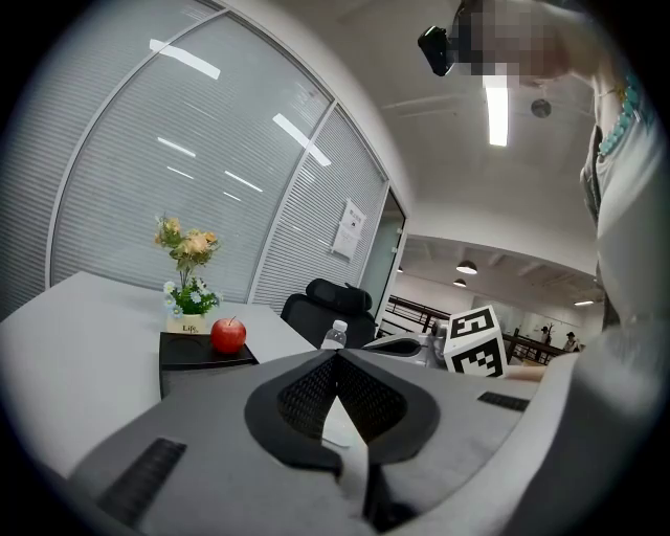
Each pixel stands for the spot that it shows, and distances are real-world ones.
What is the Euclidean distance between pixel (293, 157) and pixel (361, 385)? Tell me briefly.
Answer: Approximately 114.8cm.
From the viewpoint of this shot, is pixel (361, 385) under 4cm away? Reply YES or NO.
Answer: NO
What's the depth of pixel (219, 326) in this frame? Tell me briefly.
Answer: About 28.4cm from the camera.
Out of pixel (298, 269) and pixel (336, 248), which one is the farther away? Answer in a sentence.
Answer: Pixel (336, 248) lies farther out.
